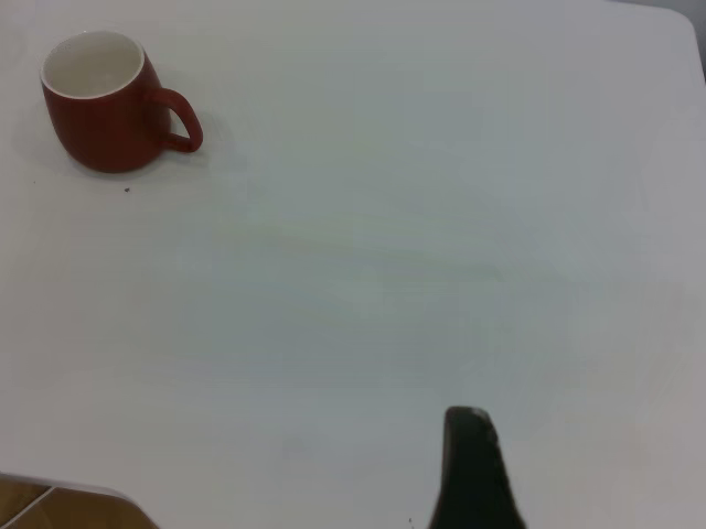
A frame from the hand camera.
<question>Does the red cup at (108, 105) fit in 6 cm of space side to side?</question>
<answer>No</answer>
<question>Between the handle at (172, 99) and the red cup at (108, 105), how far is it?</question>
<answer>5.1 cm</answer>
